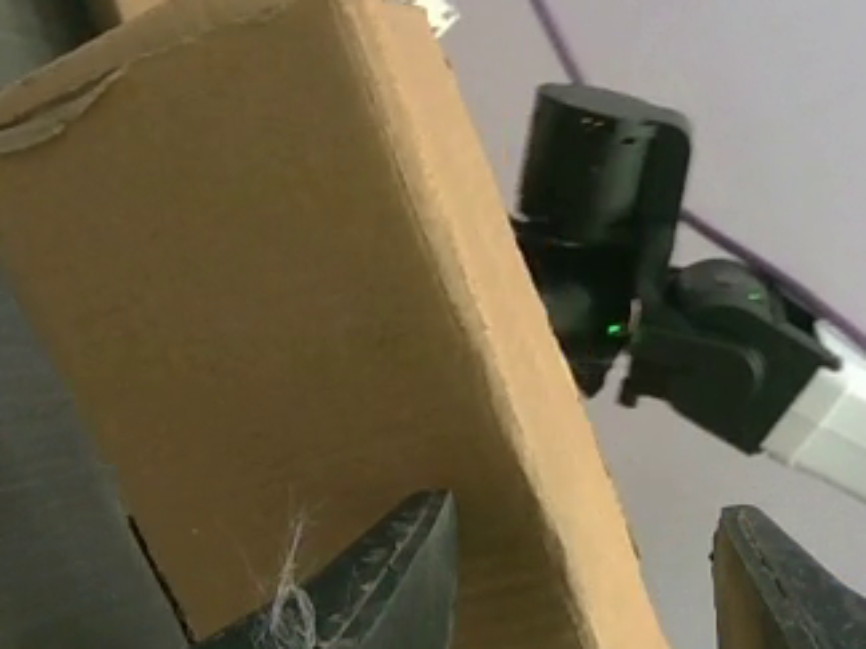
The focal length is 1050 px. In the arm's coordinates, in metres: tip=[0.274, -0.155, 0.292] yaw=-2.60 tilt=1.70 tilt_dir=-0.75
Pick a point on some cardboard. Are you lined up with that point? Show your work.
Cardboard: at (241, 206)
Going straight down, the gripper lands at: (529, 517)
Offset right in the image ≈ -0.053 m
Offset up in the image ≈ 0.020 m
Image right, in the arm's axes = (cos(yaw), sin(yaw)) = (cos(-2.60), sin(-2.60)) = (-0.857, -0.516)
Image up, in the arm's axes = (-sin(yaw), cos(yaw)) = (0.516, -0.857)
Move = offset right · image right + offset up · image up = -0.053 · (-0.857, -0.516) + 0.020 · (0.516, -0.857) = (0.056, 0.010) m
New position = tip + move = (0.274, -0.155) + (0.056, 0.010) = (0.330, -0.145) m
Length of the move = √(0.056² + 0.010²) = 0.057 m
Lined up (within 0.02 m)? 0.057 ≥ 0.02, so no
